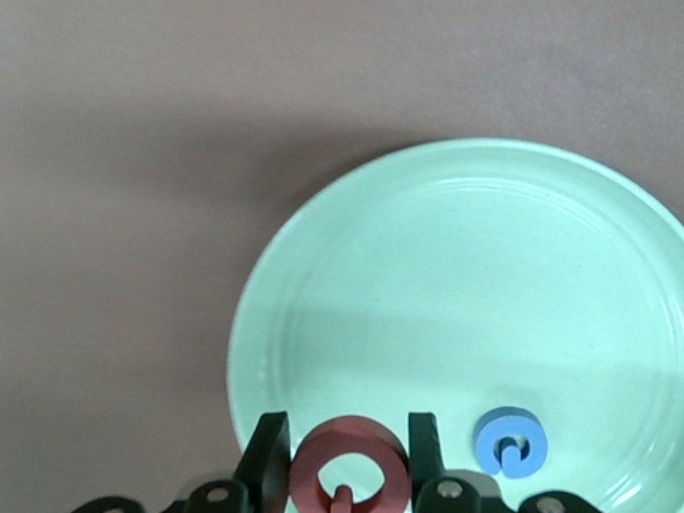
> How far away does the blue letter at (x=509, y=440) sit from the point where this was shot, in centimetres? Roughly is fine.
25
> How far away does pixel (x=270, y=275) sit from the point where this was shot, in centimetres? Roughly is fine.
23
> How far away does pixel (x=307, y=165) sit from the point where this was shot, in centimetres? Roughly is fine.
24
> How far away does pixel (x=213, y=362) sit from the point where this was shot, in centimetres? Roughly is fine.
27
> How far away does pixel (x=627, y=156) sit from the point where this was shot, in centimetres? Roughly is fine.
22
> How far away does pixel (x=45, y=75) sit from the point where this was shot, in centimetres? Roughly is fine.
24
